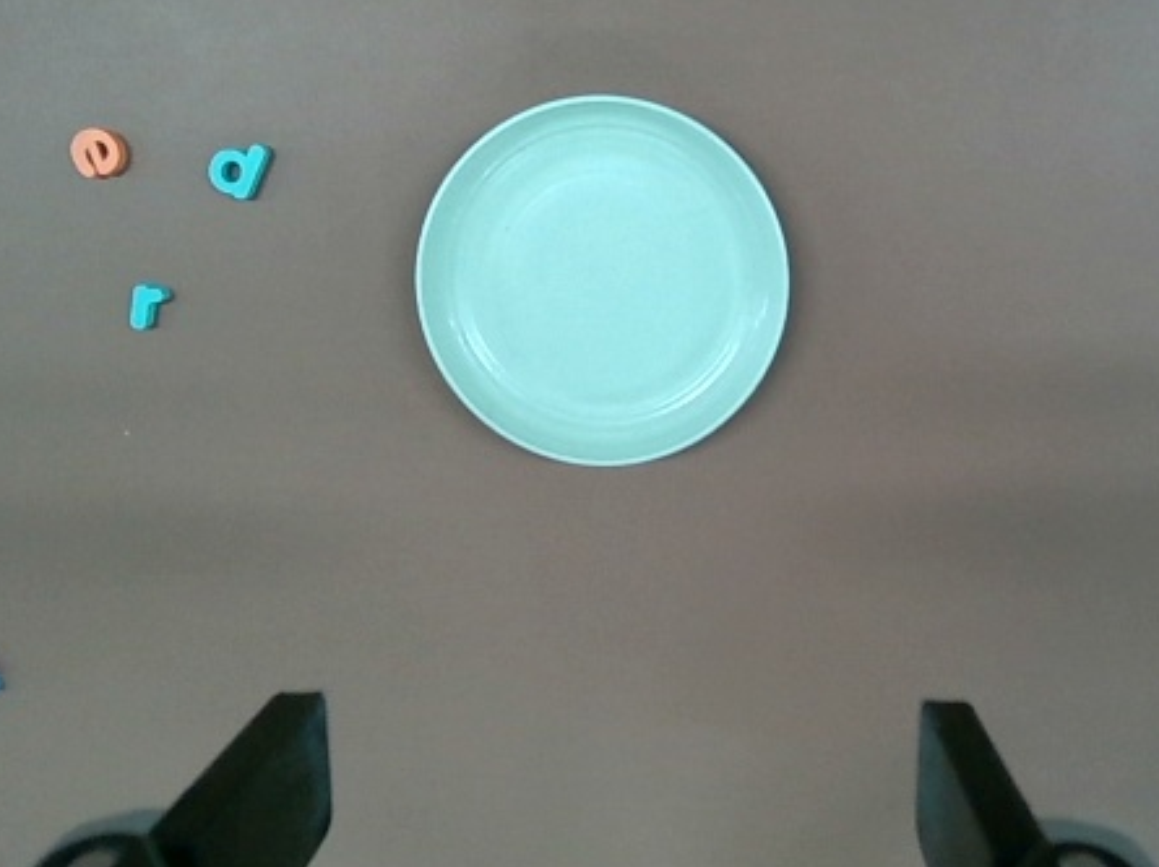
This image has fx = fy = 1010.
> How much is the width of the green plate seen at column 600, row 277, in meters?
It measures about 0.199 m.
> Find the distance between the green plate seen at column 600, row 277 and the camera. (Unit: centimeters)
Close to 55.9 cm.
